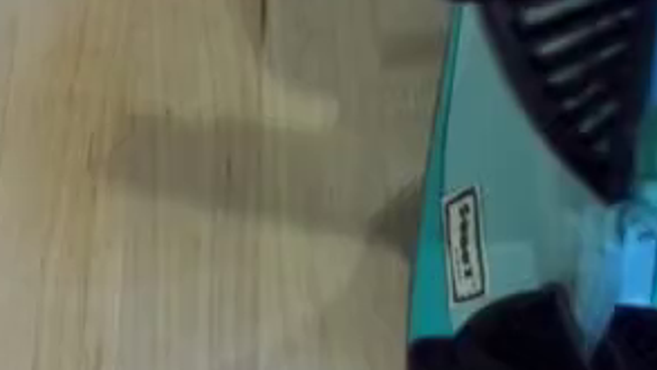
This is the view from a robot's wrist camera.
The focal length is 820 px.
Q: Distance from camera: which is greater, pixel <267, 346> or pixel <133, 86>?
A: Pixel <133, 86>.
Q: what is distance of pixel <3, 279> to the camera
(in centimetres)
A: 28.4 cm.
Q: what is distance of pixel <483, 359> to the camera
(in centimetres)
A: 15.7 cm.
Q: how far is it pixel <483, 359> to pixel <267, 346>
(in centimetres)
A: 12.6 cm.
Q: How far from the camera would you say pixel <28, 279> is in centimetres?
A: 28.3 cm.
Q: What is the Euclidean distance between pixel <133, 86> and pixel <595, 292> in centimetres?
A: 19.5 cm.
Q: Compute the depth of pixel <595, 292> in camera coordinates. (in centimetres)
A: 18.2 cm.
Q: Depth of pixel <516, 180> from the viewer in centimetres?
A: 21.7 cm.
